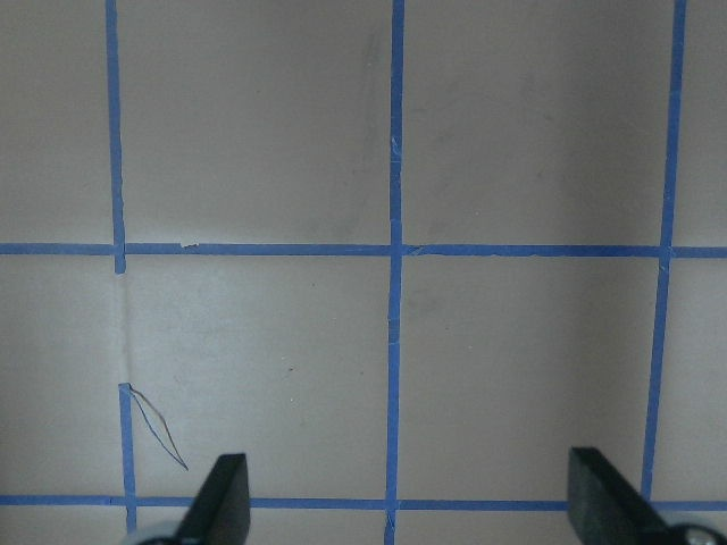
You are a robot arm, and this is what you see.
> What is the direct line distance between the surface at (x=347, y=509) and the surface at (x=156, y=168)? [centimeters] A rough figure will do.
36 cm.
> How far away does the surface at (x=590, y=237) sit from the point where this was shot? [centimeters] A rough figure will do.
47 cm.
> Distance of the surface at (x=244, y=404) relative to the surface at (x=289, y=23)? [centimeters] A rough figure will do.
34 cm.
